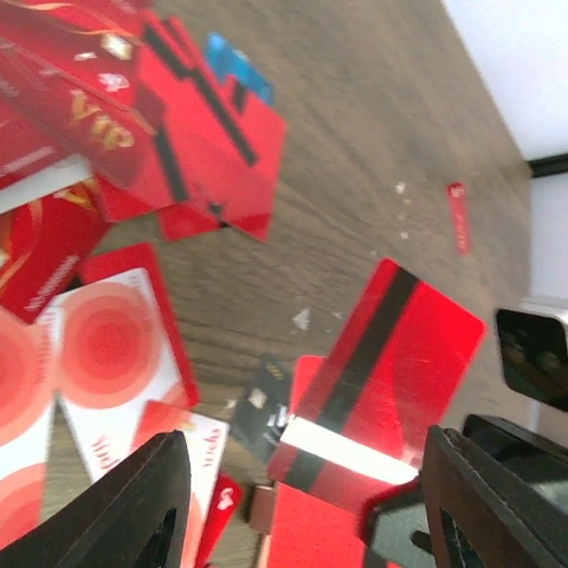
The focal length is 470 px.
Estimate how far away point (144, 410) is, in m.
0.211
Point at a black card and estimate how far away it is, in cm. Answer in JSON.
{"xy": [260, 414], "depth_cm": 27.2}
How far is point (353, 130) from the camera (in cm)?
37.5
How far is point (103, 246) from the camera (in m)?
0.200
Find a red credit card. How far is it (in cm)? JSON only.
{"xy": [19, 257], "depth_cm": 17.2}
